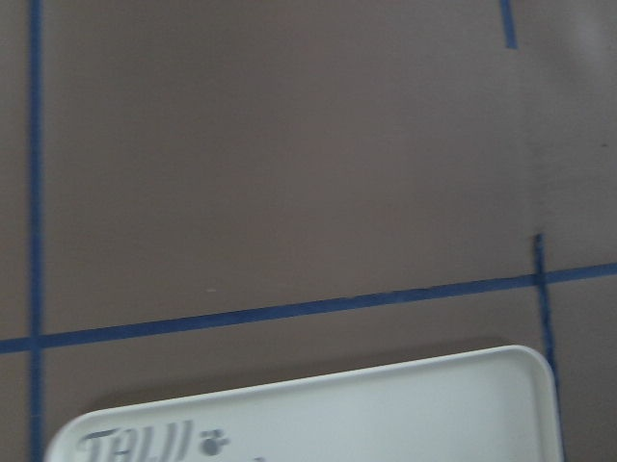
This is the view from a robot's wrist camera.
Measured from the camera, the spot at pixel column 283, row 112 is 38.7 cm away.
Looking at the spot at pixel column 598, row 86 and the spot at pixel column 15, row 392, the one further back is the spot at pixel column 598, row 86.
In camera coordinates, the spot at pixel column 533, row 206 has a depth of 39.6 cm.
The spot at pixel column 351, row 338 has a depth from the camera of 37.0 cm.
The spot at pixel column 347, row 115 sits 39.1 cm from the camera.
